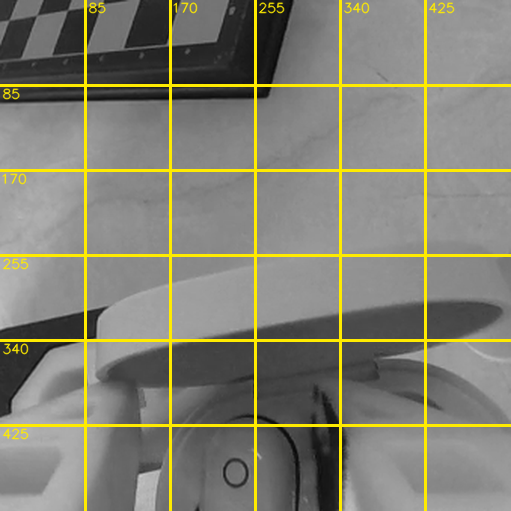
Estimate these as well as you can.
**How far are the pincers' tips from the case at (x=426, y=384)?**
3.2 cm.

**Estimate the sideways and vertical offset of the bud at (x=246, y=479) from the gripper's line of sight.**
0.3 cm to the right and 0.7 cm down.

